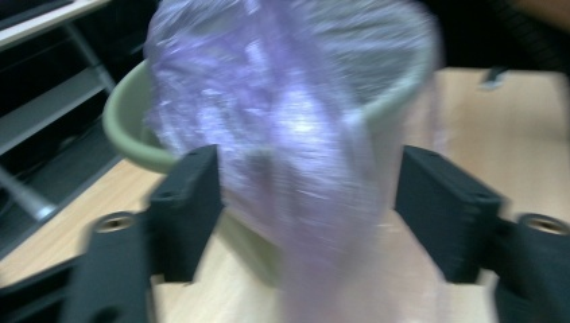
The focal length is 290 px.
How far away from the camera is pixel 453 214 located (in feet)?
0.25

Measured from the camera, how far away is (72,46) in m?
1.79

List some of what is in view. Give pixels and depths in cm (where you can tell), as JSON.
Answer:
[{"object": "bin", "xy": [127, 135], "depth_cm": 17.8}, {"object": "bag", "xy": [290, 106]}]

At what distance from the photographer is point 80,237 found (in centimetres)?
38.7

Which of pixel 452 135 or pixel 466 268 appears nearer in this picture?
pixel 466 268

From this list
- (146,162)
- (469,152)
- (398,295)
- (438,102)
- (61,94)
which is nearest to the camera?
(146,162)

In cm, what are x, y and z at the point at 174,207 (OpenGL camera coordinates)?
(-2.7, -1.2, -7.2)

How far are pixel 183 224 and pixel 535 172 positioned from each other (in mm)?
385

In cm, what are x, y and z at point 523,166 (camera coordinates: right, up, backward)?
(26.8, -0.5, -32.5)

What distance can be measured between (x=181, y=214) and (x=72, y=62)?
227.0 cm

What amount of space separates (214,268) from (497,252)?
0.949ft

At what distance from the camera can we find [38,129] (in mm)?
1616

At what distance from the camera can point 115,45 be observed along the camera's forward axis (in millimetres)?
1855

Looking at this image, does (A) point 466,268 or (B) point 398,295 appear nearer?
(A) point 466,268

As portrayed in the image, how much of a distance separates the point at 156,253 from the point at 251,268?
219 millimetres

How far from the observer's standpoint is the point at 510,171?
0.32 metres

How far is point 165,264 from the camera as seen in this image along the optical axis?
7.6cm

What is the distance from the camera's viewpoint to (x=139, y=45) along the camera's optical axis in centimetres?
175.8
